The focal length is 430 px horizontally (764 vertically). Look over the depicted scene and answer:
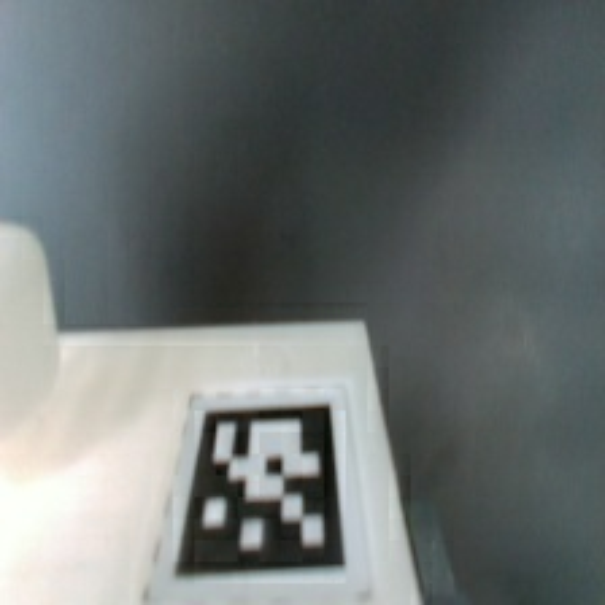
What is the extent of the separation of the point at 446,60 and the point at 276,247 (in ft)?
0.186

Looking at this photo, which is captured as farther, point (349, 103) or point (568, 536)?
point (568, 536)

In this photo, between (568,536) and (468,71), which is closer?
(468,71)

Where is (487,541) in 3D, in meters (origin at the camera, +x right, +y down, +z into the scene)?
(0.064, 0.048, 0.151)

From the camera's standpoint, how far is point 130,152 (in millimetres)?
124

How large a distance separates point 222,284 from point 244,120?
30mm

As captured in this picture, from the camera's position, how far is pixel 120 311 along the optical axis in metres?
0.134

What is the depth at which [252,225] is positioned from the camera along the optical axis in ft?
0.422

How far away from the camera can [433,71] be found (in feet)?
0.390

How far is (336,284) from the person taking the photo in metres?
0.133

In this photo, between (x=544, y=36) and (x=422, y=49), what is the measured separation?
0.108 ft

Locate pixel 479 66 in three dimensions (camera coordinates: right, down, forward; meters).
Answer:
(0.048, -0.036, 0.118)

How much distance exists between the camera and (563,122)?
0.121m

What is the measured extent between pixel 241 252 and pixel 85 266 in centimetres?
4.8

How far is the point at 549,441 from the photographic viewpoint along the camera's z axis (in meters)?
0.143

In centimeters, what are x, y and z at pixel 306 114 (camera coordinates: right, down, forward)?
(0.0, -2.9, 12.2)

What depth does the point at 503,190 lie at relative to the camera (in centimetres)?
12.6

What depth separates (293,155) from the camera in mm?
124

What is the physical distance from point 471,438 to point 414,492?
0.071ft

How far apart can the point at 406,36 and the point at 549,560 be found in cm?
11.5
